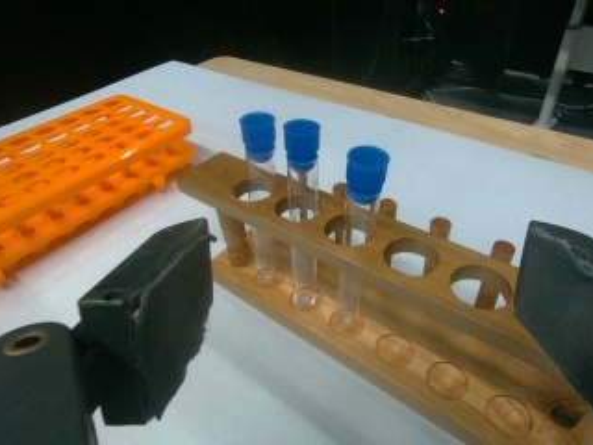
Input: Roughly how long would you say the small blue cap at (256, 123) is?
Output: close to 2.3 cm
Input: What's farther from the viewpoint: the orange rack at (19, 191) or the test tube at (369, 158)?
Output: The orange rack.
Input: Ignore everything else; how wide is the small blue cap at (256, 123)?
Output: My estimate is 1.4 cm.
